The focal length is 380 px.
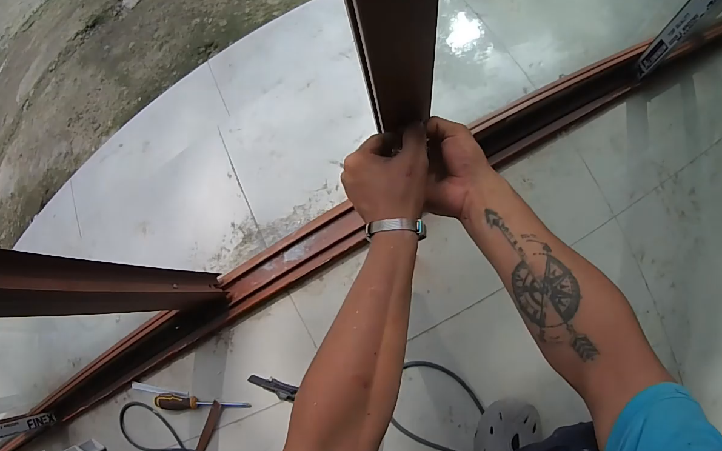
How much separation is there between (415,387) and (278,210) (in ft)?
1.302

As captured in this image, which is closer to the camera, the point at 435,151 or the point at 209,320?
the point at 435,151

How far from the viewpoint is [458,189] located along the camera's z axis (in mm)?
362

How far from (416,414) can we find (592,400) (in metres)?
0.399

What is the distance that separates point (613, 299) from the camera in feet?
0.847

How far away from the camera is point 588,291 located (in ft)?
0.879

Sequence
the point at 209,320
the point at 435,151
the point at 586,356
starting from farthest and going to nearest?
1. the point at 209,320
2. the point at 435,151
3. the point at 586,356

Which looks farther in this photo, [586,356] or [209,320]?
[209,320]

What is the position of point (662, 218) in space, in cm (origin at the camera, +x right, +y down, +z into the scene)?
(59.7, -2.2, 56.8)

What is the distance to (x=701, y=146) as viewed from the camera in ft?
1.858

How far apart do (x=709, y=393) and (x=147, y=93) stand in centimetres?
187.9

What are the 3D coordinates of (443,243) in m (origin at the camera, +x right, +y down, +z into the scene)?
(0.139, 0.030, 0.621)

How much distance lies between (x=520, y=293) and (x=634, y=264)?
0.454m

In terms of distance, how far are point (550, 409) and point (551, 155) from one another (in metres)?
0.470

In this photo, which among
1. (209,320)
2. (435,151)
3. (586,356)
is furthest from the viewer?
(209,320)

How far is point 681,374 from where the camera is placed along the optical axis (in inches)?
20.27

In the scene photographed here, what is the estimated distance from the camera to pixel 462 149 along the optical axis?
1.171 ft

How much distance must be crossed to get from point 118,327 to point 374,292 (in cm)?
69.6

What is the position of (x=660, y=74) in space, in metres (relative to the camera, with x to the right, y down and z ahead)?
(0.670, -0.363, 0.598)

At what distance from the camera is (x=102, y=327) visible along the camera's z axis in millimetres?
683

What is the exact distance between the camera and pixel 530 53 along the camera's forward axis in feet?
2.143

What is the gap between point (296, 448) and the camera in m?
0.253
